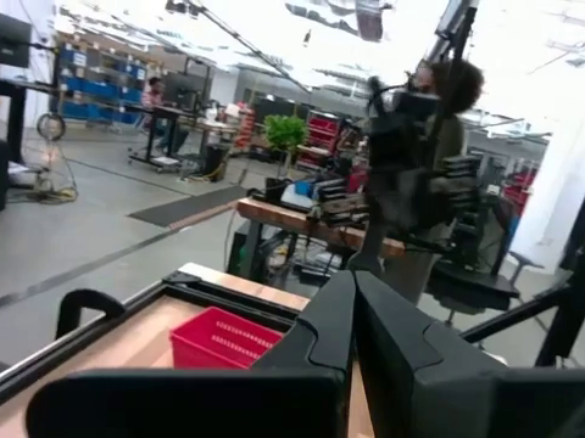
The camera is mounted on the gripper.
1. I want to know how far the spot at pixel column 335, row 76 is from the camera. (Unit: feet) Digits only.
17.3
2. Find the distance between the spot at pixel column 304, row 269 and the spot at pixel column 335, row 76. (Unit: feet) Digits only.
10.8
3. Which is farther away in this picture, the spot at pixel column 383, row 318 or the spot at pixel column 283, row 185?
spot at pixel column 283, row 185
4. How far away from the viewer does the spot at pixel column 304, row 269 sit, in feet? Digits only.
9.7
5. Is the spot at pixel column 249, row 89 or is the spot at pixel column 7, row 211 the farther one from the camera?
spot at pixel column 249, row 89
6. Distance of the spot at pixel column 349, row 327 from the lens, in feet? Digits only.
0.2
